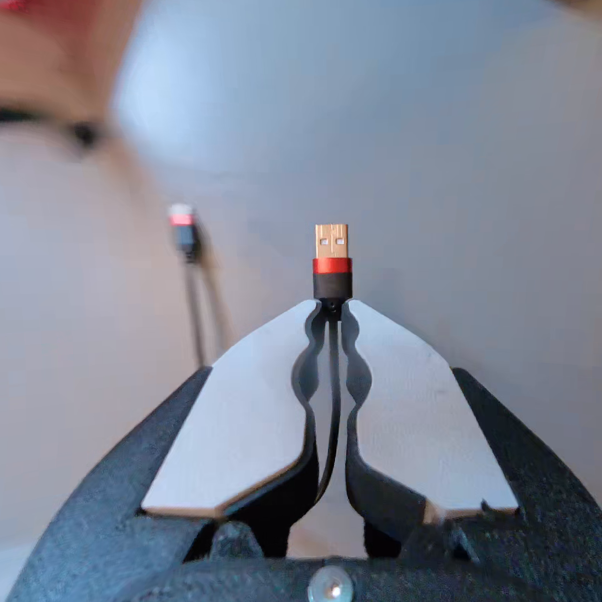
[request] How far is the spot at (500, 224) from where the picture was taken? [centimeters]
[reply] 18.6
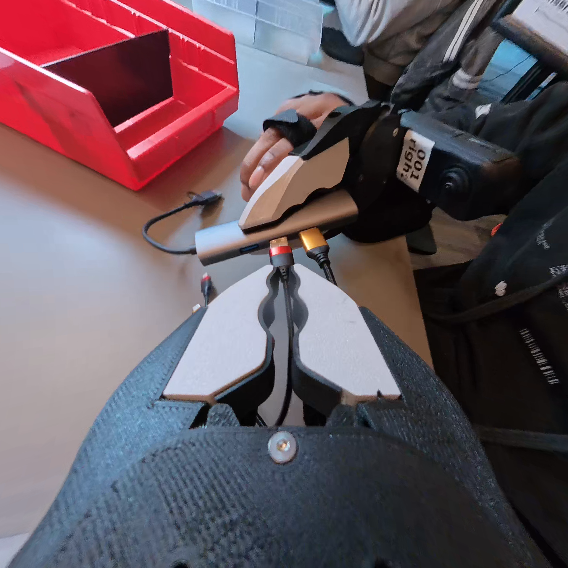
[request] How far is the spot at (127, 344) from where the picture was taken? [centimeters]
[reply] 20.0
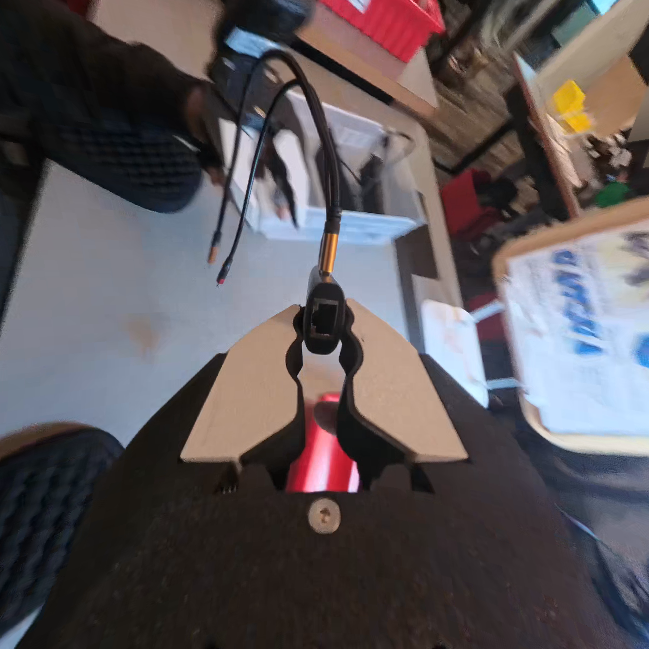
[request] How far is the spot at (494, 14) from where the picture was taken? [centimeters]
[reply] 259.5
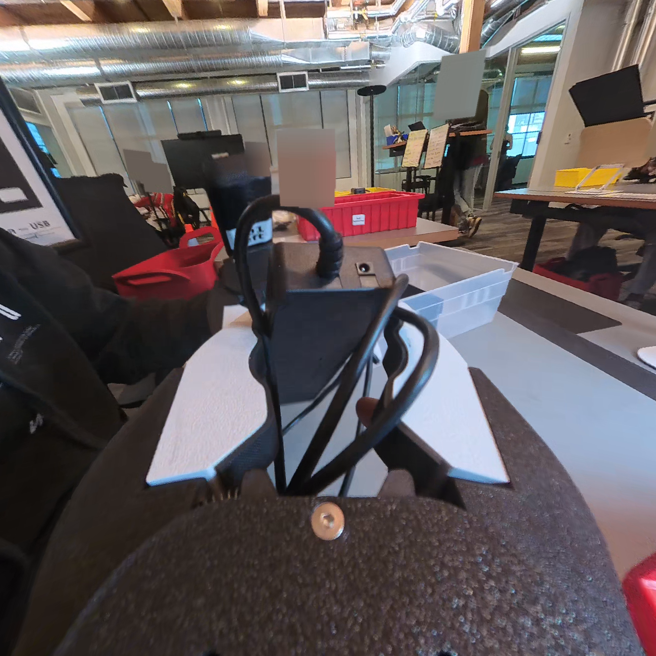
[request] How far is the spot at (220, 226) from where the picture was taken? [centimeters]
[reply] 21.6
